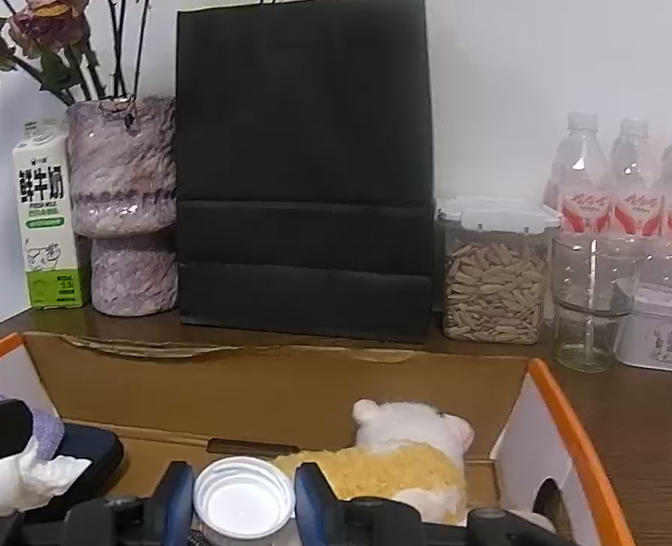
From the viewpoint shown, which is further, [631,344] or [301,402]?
[631,344]

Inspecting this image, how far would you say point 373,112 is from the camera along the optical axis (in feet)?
1.635

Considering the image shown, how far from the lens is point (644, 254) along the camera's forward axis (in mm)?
522

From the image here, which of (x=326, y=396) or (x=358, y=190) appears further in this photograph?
(x=358, y=190)

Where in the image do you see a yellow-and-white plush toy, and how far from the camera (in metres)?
(402, 461), 0.227 metres

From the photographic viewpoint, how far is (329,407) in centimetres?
32.5

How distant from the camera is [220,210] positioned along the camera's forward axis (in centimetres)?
55.1

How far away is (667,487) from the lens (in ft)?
0.961

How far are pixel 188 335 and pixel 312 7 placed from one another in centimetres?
34.6

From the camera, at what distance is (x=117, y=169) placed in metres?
0.549

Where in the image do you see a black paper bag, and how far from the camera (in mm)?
[304,158], 524 mm

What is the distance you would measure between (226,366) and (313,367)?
0.172 feet

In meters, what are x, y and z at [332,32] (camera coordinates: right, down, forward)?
(0.003, -0.225, 0.493)

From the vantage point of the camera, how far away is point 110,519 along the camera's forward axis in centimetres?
8.0

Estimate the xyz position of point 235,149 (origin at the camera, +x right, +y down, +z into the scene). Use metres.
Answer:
(-0.095, -0.122, 0.536)

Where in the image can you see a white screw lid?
(243,503)

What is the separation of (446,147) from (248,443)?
15.83 inches

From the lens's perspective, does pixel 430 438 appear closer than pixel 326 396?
Yes

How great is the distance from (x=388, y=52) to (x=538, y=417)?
13.60 inches

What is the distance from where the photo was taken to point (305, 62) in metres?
0.505

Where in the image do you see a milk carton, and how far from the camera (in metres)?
(46, 226), 0.609 metres
